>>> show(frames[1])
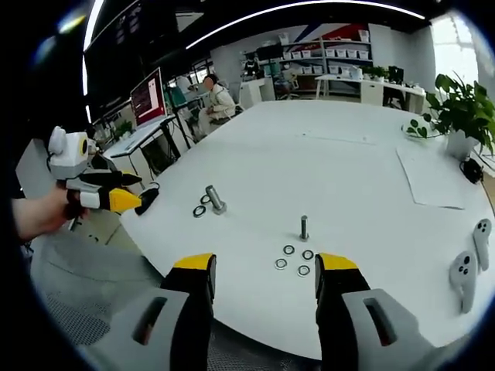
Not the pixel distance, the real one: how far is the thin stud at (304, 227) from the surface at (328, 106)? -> Close to 849 mm.
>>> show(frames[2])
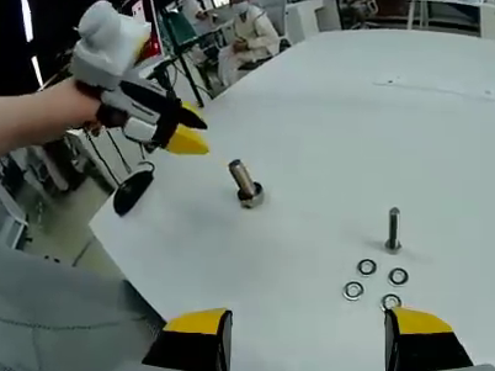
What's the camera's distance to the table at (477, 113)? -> Around 306 mm.
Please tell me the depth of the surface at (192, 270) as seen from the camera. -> Somewhere near 315 mm.
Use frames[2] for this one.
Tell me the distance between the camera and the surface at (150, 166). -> It's 595 mm away.
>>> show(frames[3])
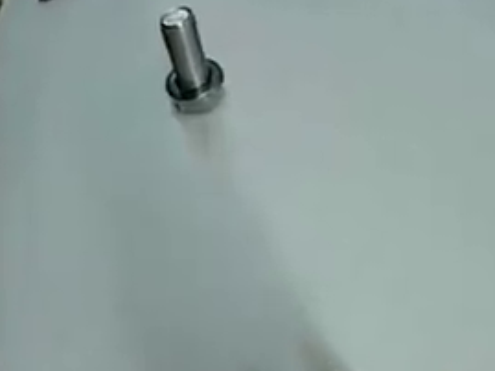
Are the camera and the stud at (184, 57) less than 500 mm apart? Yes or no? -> yes
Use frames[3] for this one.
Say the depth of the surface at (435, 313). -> Maybe 169 mm.
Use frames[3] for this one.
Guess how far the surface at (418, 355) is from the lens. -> Approximately 160 mm.
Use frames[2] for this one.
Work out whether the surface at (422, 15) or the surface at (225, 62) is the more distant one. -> the surface at (422, 15)
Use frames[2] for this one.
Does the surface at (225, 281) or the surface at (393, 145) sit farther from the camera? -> Looks like the surface at (393, 145).
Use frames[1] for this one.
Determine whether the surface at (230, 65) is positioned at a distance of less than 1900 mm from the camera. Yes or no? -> no
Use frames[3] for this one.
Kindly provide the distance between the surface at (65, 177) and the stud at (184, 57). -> Estimated: 111 mm.
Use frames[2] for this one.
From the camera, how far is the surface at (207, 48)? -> Somewhere near 2950 mm.
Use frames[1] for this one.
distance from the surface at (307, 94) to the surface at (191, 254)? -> Approximately 5106 mm.
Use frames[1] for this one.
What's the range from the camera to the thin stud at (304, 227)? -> I'd say 238 mm.
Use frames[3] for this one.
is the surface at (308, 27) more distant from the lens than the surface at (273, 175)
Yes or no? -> yes
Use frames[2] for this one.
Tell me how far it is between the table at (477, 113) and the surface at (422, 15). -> About 4765 mm.
